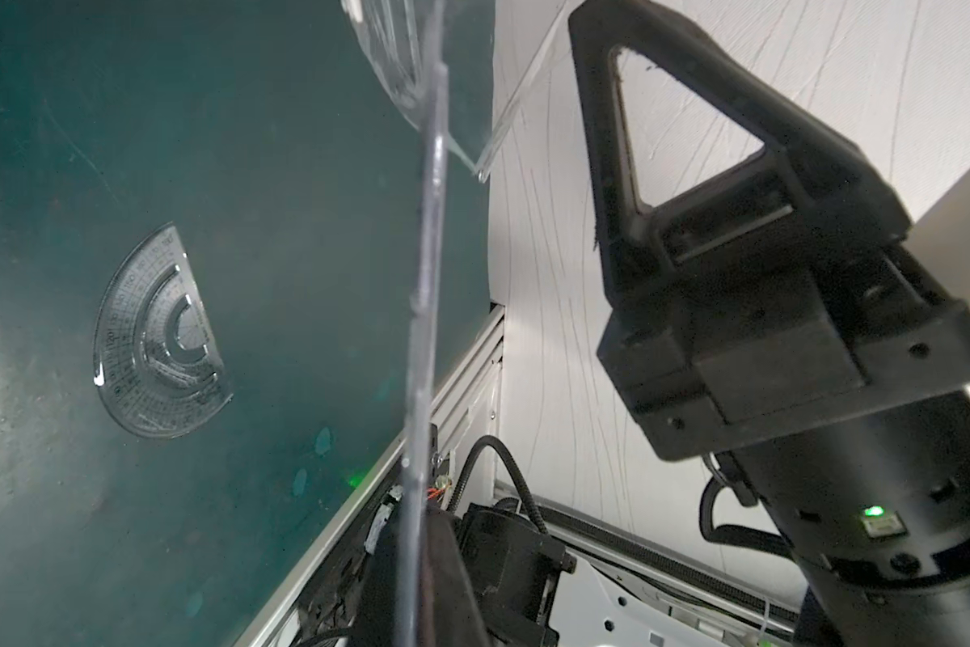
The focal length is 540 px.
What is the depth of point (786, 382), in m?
0.125
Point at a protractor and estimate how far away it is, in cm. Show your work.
Position in the image: (159, 341)
Edge pixels: (93, 358), (208, 318)
Span in the image = sqrt((208 - 93)^2 + (358 - 318)^2) = 122 px
True span ≈ 5.2 cm
Distance from the camera = focal length * true span / span in the image = 540 * 5.2 / 122 = 23.0 cm
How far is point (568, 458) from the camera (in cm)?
71.2
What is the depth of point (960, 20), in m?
0.404
